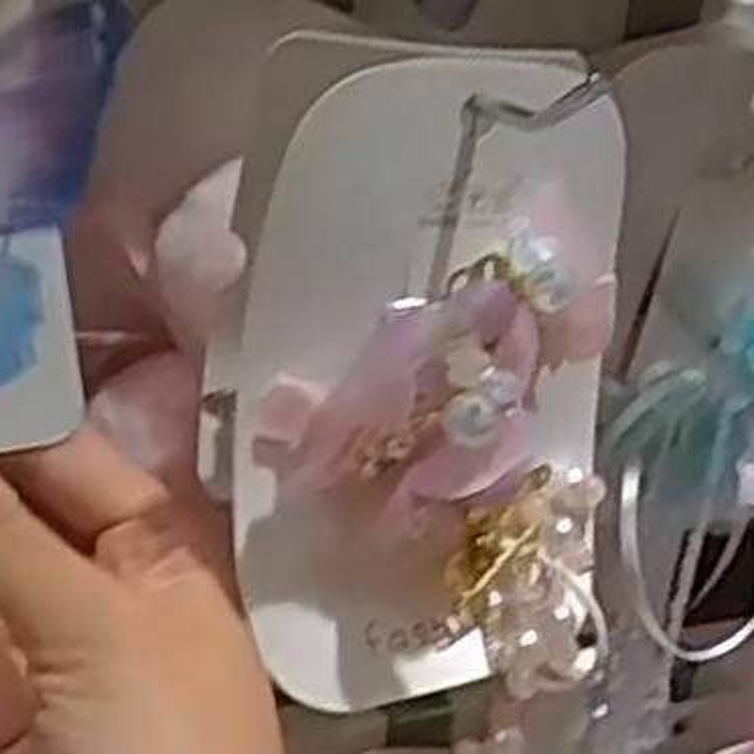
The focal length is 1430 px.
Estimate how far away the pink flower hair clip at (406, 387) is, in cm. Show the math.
Edges: (430, 56), (402, 701)
Actual size ≈ 11.7 cm
Size in pixels = sqrt((430 - 402)^2 + (701 - 56)^2) = 646 px
Depth = focal length * actual size / size in pixels = 1430 * 11.7 / 646 = 25.9 cm
